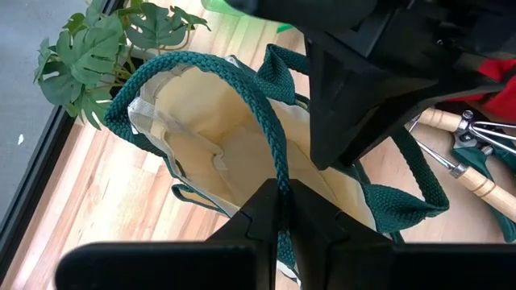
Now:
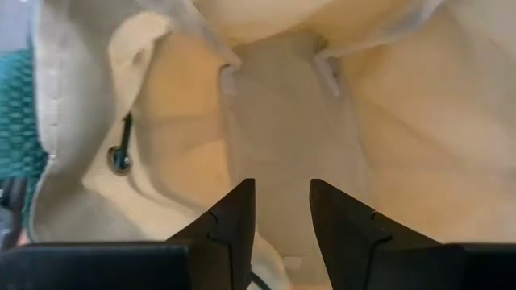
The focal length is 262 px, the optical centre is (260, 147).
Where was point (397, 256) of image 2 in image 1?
on the gripper
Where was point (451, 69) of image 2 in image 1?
hidden
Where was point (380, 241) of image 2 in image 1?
on the gripper
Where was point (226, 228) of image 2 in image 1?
on the gripper
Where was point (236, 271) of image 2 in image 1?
on the gripper
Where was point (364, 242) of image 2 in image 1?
on the gripper
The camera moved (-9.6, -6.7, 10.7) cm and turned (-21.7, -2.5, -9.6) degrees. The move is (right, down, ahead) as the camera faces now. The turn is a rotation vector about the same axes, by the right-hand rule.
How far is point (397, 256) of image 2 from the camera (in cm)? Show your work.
Same point in image 1: it moves with the camera, so can't triangulate
Depth by eye ≈ 5.0 cm
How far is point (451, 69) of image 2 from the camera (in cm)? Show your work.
Same point in image 1: hidden, so can't triangulate
Depth by eye ≈ 18.3 cm
